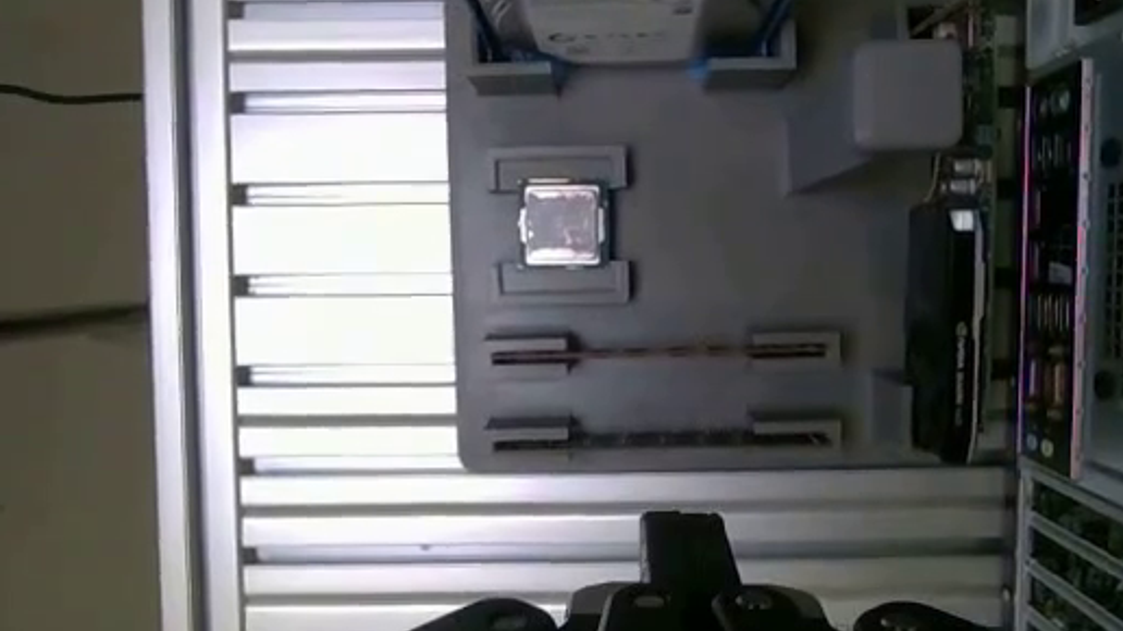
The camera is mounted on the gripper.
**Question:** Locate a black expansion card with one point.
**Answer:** [945, 320]

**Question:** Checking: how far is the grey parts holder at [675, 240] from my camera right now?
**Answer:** It's about 0.362 m away.

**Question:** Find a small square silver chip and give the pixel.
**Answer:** [560, 225]

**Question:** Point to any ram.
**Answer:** [664, 353]

